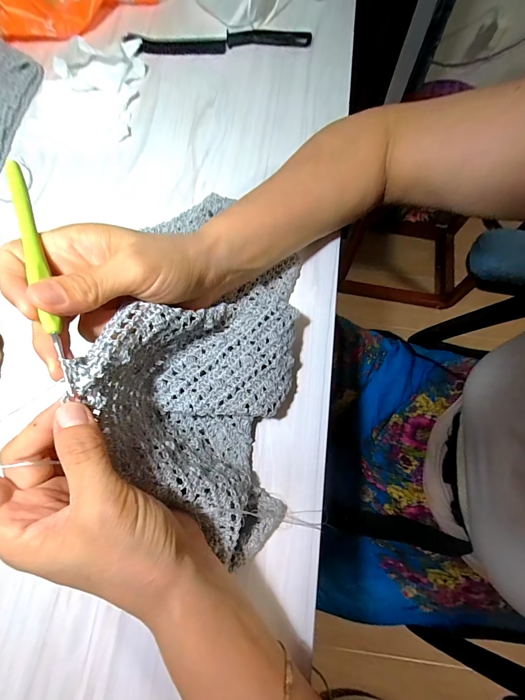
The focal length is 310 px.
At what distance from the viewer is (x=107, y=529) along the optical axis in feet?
0.40

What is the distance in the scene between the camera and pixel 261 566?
205mm

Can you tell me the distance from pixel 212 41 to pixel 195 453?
49.3 centimetres

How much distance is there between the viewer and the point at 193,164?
35.5 centimetres

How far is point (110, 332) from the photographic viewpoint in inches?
6.71

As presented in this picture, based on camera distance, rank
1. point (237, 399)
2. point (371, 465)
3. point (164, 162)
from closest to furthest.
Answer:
point (237, 399)
point (164, 162)
point (371, 465)

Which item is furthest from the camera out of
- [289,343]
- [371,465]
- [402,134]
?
[371,465]

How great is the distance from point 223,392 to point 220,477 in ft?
0.19

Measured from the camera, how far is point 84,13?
0.42 m

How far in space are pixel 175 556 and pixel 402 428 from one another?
0.37 m

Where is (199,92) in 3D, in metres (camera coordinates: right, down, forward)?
(-0.074, -0.288, 0.395)

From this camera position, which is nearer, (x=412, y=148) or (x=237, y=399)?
(x=237, y=399)

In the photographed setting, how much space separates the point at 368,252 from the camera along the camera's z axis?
1192 millimetres

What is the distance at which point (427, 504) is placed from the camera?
1.182ft

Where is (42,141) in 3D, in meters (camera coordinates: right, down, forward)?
(-0.238, -0.217, 0.361)

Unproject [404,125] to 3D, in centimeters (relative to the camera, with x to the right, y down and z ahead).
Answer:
(11.2, -17.4, 27.3)

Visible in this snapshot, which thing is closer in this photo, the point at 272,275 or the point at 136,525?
the point at 136,525

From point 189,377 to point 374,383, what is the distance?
12.54 inches

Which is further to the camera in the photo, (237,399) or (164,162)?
(164,162)

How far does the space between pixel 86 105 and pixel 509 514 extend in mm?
577

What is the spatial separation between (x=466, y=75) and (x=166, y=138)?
4.857 feet

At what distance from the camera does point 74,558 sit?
121mm

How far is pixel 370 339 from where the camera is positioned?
0.48m
